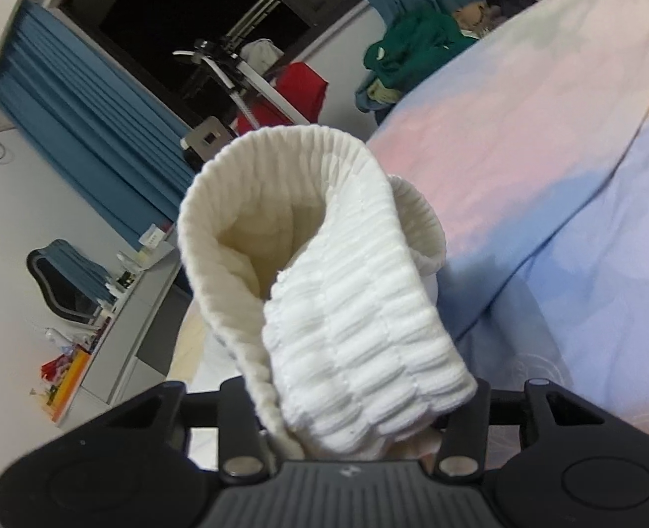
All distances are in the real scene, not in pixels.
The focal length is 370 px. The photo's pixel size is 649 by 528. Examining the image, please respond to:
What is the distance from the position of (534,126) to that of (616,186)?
14.6 centimetres

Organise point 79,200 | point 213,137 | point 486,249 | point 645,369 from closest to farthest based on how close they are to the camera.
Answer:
1. point 645,369
2. point 486,249
3. point 213,137
4. point 79,200

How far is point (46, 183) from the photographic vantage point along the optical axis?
71.85 inches

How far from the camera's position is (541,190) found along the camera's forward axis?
0.867 ft

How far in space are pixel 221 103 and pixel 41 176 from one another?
4.252 feet

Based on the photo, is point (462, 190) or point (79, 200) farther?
point (79, 200)

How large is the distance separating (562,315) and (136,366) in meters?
1.552

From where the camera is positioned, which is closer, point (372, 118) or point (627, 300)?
point (627, 300)

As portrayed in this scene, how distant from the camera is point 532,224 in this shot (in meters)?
0.246

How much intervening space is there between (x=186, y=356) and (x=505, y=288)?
0.581 meters

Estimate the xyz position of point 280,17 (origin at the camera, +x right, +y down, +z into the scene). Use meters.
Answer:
(-0.286, -1.447, 1.829)

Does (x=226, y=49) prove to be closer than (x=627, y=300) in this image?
No

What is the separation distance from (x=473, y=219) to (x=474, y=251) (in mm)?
44

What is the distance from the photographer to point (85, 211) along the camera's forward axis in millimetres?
2003

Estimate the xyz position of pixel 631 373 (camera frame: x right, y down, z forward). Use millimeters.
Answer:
(156, 56, 135)

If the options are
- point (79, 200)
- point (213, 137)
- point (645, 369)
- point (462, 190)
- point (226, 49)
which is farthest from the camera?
point (79, 200)

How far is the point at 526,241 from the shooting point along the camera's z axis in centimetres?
24.0

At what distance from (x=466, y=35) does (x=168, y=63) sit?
5.564 ft

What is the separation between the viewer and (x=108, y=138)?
180.2cm

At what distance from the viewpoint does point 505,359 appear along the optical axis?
8.01 inches

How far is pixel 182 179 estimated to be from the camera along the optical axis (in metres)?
1.957

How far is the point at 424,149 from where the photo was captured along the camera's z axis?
0.471 meters

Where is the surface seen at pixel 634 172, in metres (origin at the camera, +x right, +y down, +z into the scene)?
(0.228, -0.071, 0.198)
